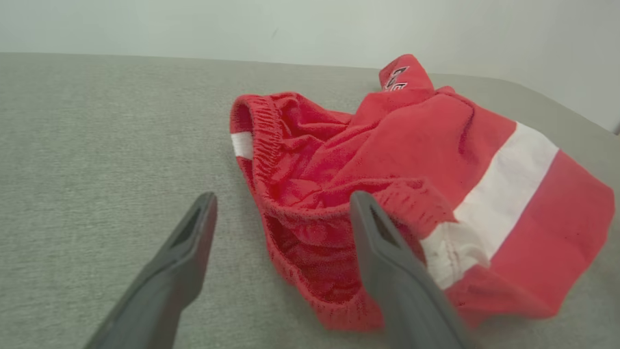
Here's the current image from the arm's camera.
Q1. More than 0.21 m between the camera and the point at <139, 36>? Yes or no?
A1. yes

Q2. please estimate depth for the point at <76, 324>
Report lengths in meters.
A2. 0.133

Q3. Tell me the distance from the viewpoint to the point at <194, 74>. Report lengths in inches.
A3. 14.0

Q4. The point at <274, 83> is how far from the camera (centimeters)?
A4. 37.5

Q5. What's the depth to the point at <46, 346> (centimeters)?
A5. 12.4

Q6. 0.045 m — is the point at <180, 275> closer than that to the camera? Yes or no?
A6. no

